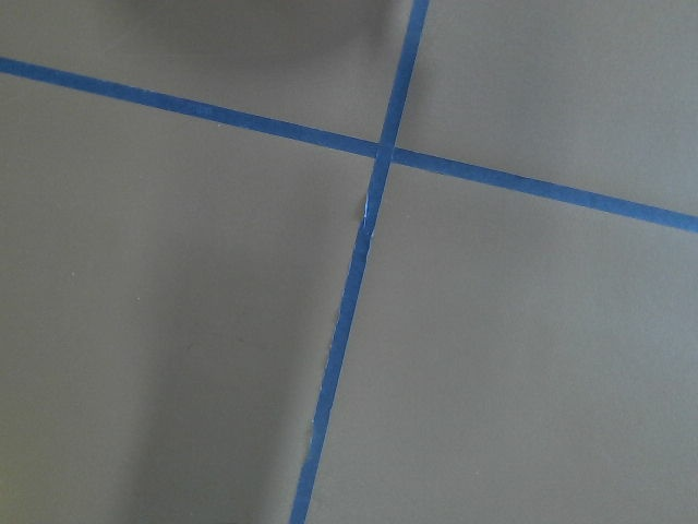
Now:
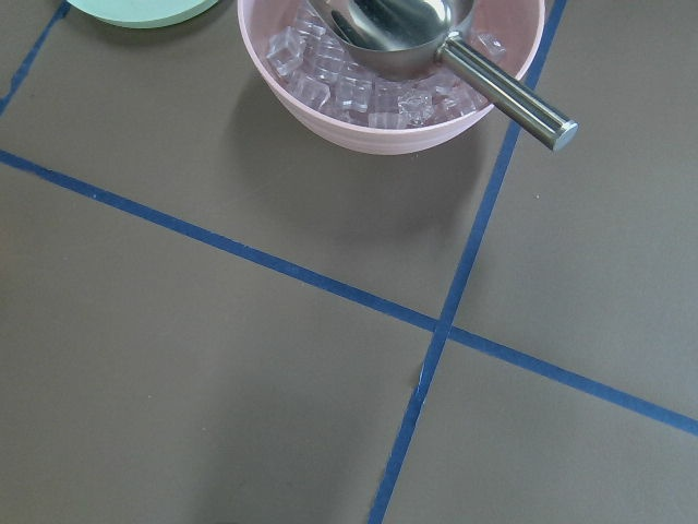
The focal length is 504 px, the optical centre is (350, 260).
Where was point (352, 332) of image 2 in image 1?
[284, 171]
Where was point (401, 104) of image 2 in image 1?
out of view
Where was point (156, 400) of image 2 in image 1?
[81, 276]
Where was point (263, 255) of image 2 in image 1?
[168, 99]
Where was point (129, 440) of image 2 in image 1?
[61, 322]
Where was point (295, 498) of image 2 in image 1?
[248, 353]
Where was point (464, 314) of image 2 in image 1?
[407, 133]
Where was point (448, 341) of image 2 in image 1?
[393, 165]
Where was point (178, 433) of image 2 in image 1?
[112, 307]
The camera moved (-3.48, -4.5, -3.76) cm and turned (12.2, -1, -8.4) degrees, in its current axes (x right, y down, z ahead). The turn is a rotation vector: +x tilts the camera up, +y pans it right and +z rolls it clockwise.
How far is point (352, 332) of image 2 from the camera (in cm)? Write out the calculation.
In image 1: (284, 171)
Lens distortion: small
Corrected for the turn = (284, 171) rotated by (-12.2, 1, 8.4) degrees = (300, 271)
Disparity in y = 271 - 332 = -61 px
Pixels from centre = 271 - 260 = 11 px
Depth = (focal length * move down - pixels from centre * move ahead) / disparity = (504 * (-4.5) - 11 * (-3.76)) / (-61) = (-2268 - (-41.36)) / (-61) = -2226.64 / (-61) = 36.5 cm
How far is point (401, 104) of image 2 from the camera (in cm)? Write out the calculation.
In image 1: out of view, so can't triangulate
Depth by eye ~ 34.8 cm
